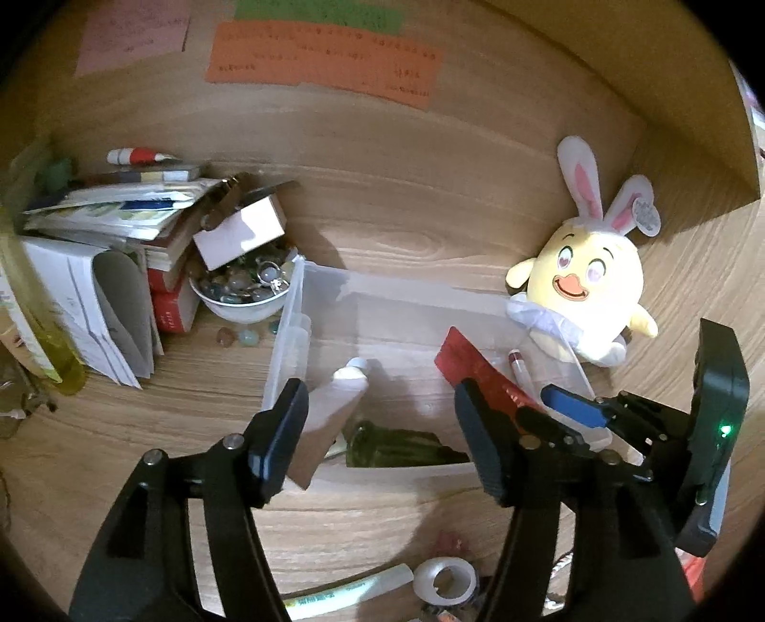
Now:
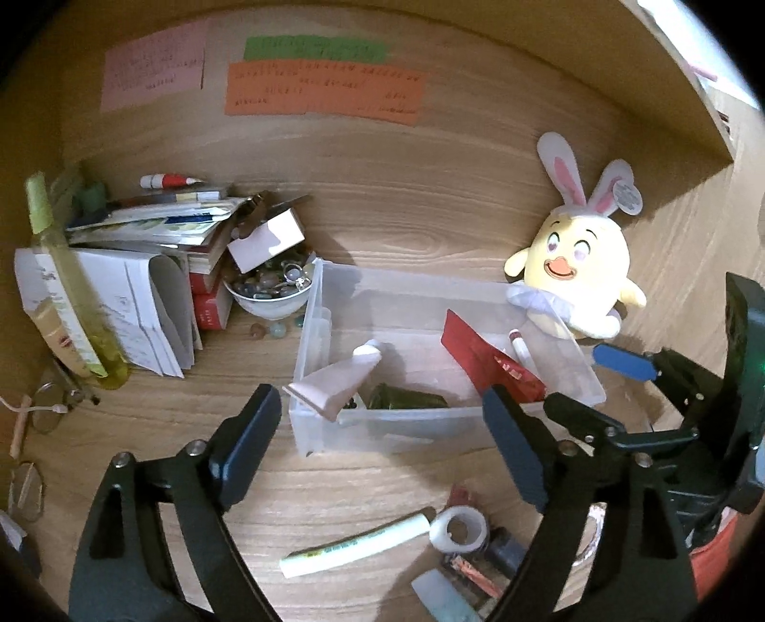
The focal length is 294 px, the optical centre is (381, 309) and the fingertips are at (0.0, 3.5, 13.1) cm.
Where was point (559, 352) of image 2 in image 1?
[560, 376]
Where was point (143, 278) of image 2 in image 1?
[87, 278]
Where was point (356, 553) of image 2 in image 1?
[332, 604]
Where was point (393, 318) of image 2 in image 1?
[382, 328]
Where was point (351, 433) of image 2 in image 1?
[328, 470]
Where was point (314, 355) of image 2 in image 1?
[289, 369]
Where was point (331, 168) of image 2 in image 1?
[323, 151]
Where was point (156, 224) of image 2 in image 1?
[110, 209]
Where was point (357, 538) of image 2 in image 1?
[334, 589]
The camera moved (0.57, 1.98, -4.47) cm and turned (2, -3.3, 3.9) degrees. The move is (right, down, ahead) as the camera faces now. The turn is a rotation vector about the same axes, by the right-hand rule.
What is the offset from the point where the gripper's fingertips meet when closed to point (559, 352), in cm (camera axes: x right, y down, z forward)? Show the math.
Same point in image 1: (560, 376)
Lens distortion: too large to triangulate
Depth ~ 27.2 cm
Right of the camera ~ 19.1 cm
Down from the camera ~ 4.7 cm
Offset = (right, down, depth) - fingertips = (19.1, 4.7, 27.2) - (0.0, 3.5, 13.1) = (19.1, 1.2, 14.1) cm
Between the fingers? no
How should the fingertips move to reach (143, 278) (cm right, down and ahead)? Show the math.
Same point in image 1: (87, 278)
Lens distortion: too large to triangulate
Depth ~ 15.9 cm
Right of the camera ~ -17.1 cm
Down from the camera ~ -2.2 cm
Offset = (right, down, depth) - fingertips = (-17.1, -2.2, 15.9) - (0.0, 3.5, 13.1) = (-17.1, -5.7, 2.8) cm
Between the fingers? no
